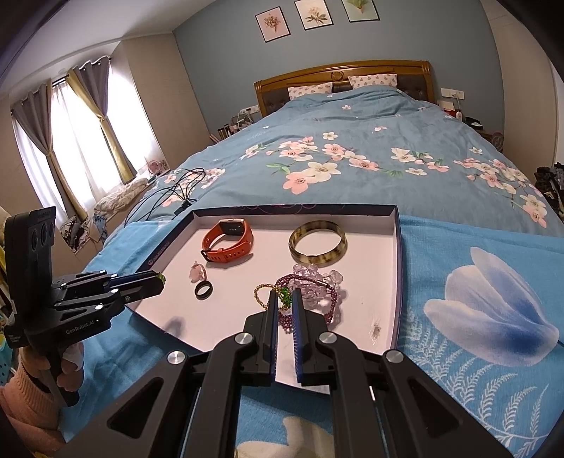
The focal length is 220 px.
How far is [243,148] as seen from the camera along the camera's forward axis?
3.098 feet

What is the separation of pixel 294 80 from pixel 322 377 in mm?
2327

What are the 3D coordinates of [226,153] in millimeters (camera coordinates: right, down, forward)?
(-304, -488, 1060)

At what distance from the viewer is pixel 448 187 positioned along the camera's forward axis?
1.241 ft

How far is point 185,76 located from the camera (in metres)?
2.000

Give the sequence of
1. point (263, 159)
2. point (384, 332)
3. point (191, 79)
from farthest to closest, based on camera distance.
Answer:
point (191, 79)
point (263, 159)
point (384, 332)

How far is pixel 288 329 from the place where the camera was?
0.168 meters

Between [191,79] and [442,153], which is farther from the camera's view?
[191,79]

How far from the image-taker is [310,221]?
0.254 metres

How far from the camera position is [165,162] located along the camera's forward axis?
7.030 feet

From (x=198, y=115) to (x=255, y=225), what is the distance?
2912 millimetres

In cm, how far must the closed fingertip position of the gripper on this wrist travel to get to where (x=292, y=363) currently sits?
5.6

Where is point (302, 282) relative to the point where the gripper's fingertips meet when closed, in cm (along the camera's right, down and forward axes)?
(1.5, -0.5, 5.1)

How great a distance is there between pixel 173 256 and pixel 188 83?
9.863 ft

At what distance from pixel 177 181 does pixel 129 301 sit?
983mm

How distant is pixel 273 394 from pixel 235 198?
46.3 centimetres

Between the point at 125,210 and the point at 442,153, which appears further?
the point at 125,210

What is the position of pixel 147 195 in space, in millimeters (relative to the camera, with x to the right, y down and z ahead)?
(-717, -260, 962)

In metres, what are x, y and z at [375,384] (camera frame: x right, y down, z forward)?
(0.034, 0.051, 0.061)

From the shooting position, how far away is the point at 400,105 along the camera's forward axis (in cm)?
114.2

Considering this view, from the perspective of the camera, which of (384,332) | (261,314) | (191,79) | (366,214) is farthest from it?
(191,79)

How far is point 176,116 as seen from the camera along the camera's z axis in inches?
82.38

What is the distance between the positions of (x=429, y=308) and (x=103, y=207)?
8.052 ft

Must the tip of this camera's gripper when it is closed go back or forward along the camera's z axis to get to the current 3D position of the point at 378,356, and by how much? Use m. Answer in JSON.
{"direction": "back", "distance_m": 0.060}

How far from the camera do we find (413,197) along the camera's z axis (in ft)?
1.212

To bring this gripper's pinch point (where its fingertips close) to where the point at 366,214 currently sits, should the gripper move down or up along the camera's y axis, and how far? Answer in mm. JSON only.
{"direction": "up", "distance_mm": 69}

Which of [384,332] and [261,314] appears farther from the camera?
[384,332]
